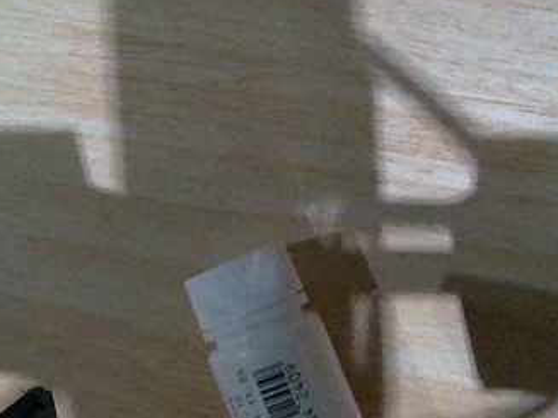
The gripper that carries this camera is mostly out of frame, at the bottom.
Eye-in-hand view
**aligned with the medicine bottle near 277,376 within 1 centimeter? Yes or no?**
No.

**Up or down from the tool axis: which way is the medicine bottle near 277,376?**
It's down in the gripper's frame.

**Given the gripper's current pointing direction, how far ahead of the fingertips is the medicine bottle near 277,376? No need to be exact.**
Something like 3 centimeters.

